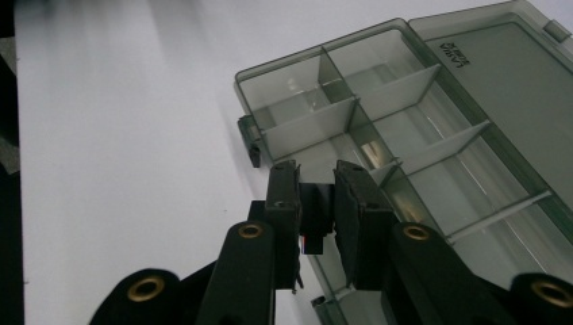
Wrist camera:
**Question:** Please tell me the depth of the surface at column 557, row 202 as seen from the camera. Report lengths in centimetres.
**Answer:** 15.4 cm

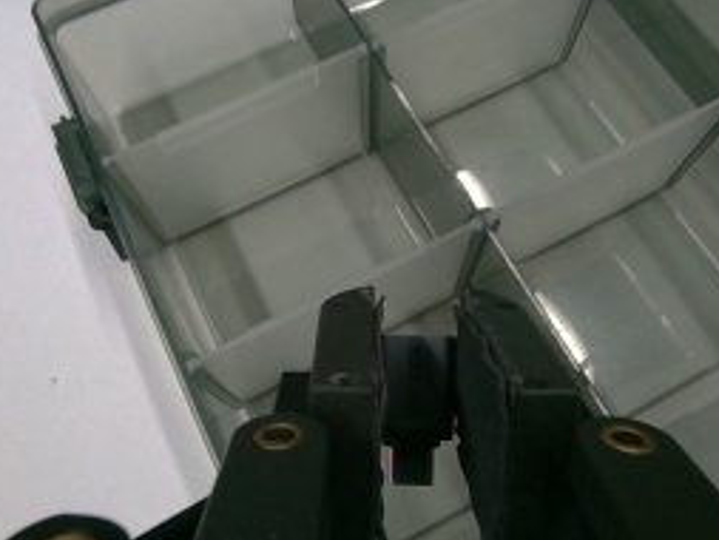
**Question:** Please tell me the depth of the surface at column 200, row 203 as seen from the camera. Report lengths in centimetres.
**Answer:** 15.5 cm

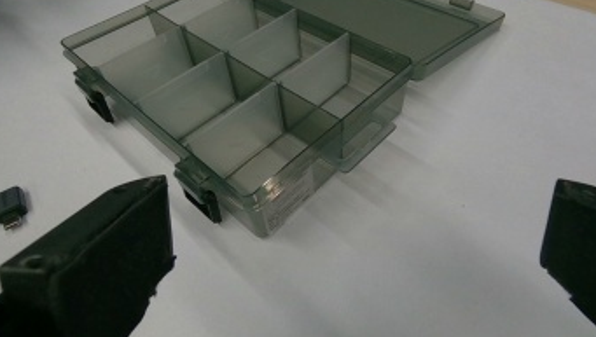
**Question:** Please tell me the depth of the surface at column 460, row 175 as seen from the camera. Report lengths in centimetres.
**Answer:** 21.3 cm

